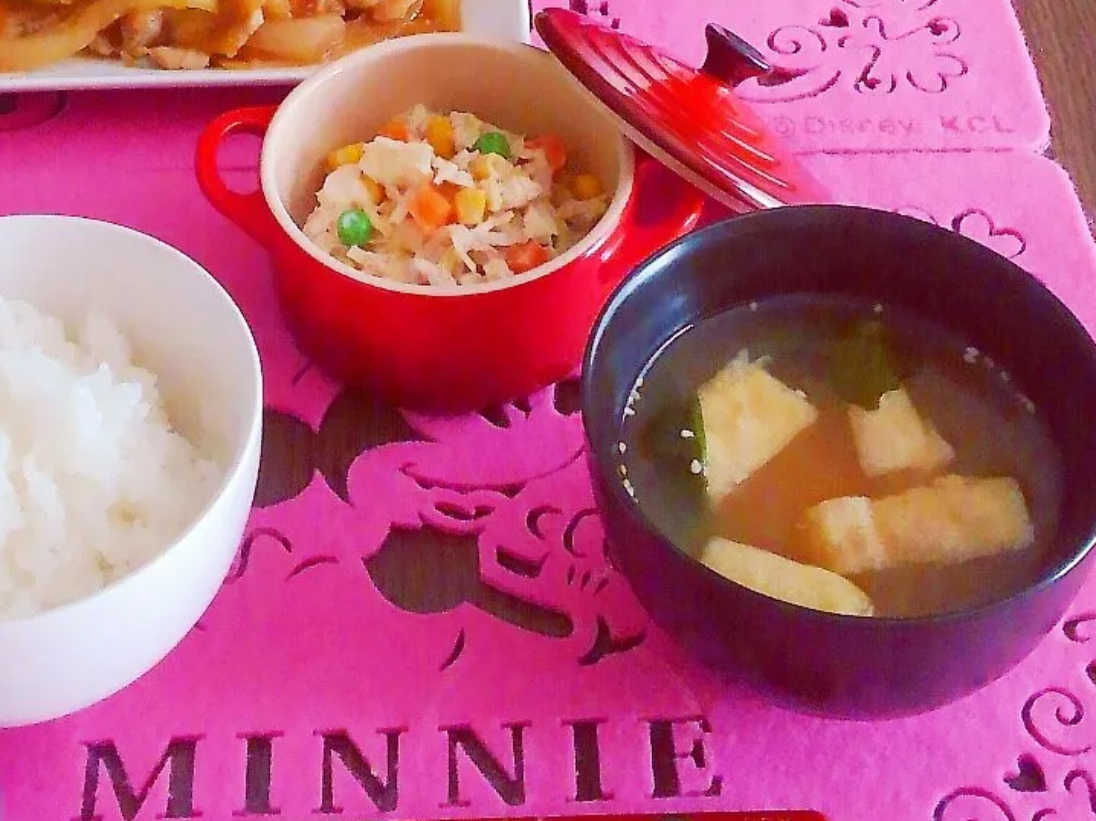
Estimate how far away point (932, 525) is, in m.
0.510
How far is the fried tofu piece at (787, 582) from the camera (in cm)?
49.9
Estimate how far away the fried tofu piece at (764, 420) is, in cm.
53.5
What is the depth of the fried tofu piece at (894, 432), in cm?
52.8
